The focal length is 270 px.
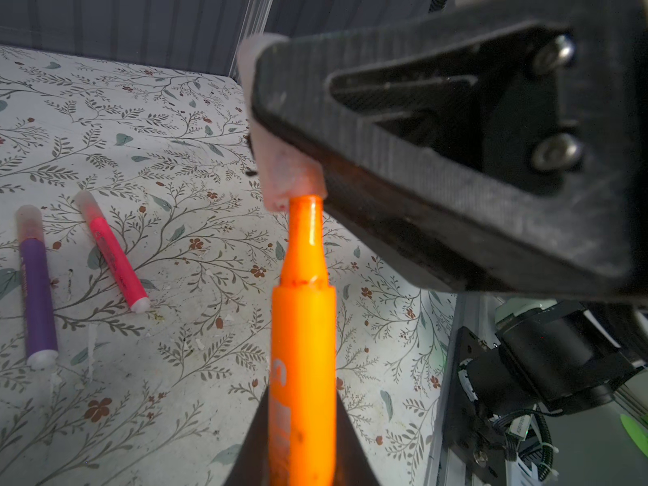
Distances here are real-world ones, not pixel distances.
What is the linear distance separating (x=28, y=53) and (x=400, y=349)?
0.635 metres

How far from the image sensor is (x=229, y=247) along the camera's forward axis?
0.317 meters

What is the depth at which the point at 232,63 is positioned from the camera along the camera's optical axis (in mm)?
703

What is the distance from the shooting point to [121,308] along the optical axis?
212 millimetres

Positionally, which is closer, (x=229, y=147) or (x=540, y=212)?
(x=540, y=212)

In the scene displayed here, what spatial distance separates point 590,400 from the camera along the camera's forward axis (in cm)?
27.2

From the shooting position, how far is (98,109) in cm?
34.9

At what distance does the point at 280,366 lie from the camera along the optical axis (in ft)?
0.195

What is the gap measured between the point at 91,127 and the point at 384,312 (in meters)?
0.447

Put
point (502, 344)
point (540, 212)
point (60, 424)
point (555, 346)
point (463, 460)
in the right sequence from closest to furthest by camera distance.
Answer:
point (540, 212) < point (463, 460) < point (60, 424) < point (555, 346) < point (502, 344)

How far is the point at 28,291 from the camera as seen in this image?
17.4 centimetres

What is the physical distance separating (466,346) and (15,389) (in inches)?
19.03

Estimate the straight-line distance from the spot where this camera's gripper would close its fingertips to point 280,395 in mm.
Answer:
40

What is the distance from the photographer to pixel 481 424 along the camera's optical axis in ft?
0.248

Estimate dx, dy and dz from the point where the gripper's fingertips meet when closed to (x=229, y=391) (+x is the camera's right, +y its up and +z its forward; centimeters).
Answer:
(-6.8, -6.3, 12.4)

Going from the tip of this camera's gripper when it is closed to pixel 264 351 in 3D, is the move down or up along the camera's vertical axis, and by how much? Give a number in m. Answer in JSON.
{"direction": "down", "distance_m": 0.046}

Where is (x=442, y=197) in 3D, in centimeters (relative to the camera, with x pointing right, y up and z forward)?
(2.2, 0.8, 5.4)

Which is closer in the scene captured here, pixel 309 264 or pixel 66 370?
pixel 309 264

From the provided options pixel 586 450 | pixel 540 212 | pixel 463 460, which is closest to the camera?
pixel 540 212

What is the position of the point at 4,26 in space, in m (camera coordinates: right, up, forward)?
(-0.460, 0.291, 0.350)

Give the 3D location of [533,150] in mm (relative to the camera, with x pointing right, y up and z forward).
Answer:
(44, 19, 63)

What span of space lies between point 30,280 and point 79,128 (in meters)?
0.225

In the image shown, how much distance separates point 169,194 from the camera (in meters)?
0.320

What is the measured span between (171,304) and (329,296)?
0.747 ft

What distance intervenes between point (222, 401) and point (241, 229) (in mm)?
192

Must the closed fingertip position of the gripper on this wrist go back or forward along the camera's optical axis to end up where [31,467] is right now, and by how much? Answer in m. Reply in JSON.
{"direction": "forward", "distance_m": 0.044}

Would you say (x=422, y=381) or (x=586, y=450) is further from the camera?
(x=586, y=450)
